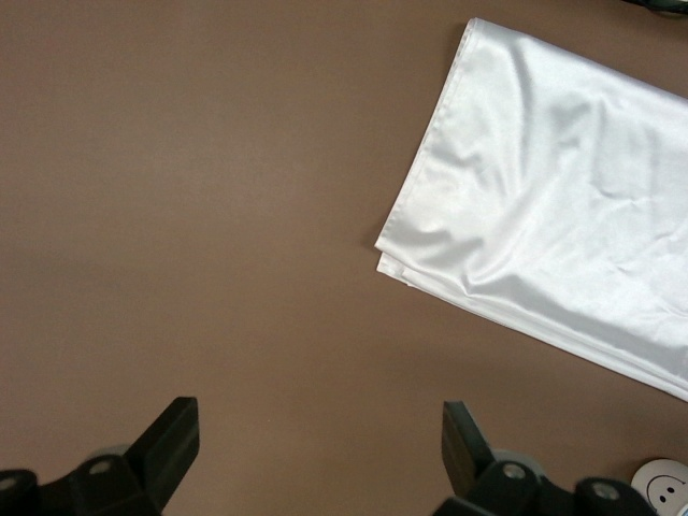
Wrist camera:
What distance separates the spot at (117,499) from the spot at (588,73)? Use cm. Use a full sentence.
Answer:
distance from the spot at (117,499) to the spot at (588,73) is roughly 63.4 cm
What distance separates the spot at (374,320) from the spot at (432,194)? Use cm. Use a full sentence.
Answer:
distance from the spot at (374,320) to the spot at (432,194) is roughly 18.5 cm
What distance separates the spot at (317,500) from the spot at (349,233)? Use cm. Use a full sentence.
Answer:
distance from the spot at (317,500) to the spot at (349,233) is roughly 37.7 cm
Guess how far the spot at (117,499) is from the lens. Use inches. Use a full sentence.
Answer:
The spot at (117,499) sits 3.5 in from the camera.
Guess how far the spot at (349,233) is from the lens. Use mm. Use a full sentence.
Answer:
The spot at (349,233) sits 556 mm from the camera.
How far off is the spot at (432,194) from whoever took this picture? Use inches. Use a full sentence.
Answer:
The spot at (432,194) has a depth from the camera of 21.5 in.
